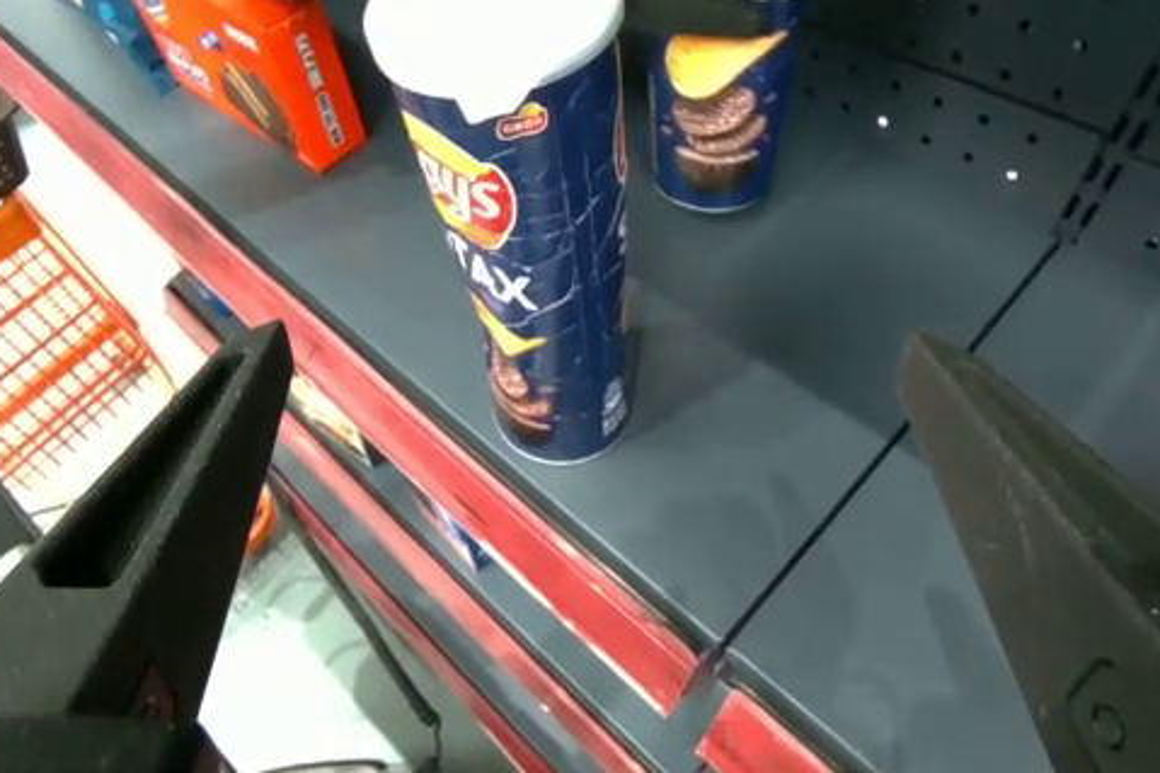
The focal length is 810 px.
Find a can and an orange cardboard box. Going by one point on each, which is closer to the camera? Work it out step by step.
Can: pixel (722, 81), depth ≈ 36.5 cm
Orange cardboard box: pixel (243, 37), depth ≈ 44.3 cm
Compare the depths: 36.5 < 44.3
Answer: can
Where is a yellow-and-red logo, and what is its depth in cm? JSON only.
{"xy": [468, 185], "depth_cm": 23.1}
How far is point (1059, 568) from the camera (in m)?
0.083
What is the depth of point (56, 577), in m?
0.080
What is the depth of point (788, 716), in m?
0.302
